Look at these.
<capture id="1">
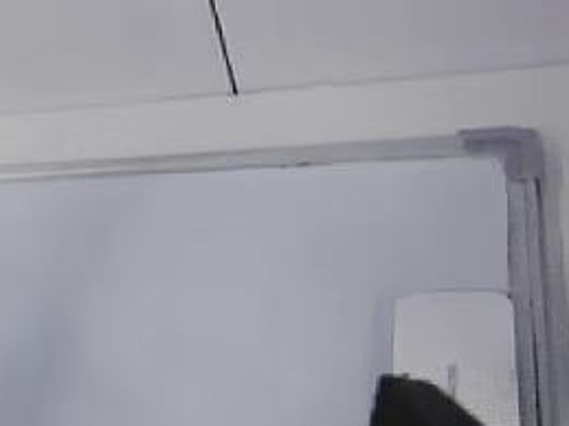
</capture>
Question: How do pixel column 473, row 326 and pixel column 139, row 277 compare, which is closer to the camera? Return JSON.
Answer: {"estimate": "pixel column 473, row 326"}

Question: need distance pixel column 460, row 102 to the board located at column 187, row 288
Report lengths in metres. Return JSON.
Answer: {"estimate_m": 0.233}

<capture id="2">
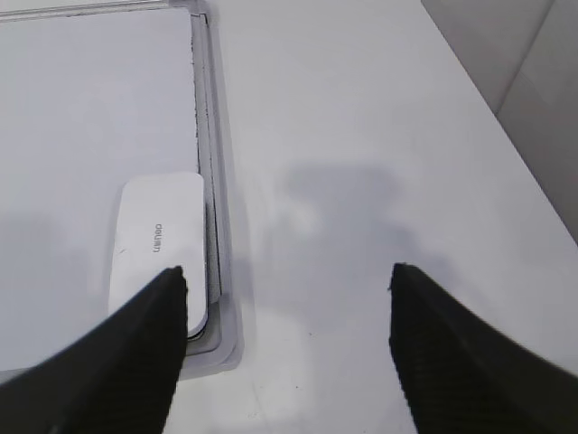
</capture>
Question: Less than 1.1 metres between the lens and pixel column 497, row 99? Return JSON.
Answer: {"estimate": true}

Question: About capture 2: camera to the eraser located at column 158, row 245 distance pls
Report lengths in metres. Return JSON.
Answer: {"estimate_m": 0.299}

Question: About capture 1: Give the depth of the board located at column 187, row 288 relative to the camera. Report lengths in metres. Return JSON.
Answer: {"estimate_m": 0.686}

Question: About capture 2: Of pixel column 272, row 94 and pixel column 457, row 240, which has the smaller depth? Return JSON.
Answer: {"estimate": "pixel column 457, row 240"}

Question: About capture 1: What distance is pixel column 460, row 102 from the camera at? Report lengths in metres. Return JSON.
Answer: {"estimate_m": 0.767}

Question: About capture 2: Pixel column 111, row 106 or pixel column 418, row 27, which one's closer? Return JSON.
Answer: {"estimate": "pixel column 111, row 106"}

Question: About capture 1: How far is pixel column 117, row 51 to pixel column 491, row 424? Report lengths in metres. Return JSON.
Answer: {"estimate_m": 0.409}

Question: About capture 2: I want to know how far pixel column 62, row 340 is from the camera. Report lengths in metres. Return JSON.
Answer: {"estimate_m": 0.298}

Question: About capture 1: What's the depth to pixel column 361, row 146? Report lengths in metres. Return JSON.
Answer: {"estimate_m": 0.746}

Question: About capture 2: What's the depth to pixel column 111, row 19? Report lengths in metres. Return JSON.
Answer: {"estimate_m": 0.529}

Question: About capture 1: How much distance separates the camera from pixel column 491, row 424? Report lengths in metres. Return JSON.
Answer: {"estimate_m": 0.547}

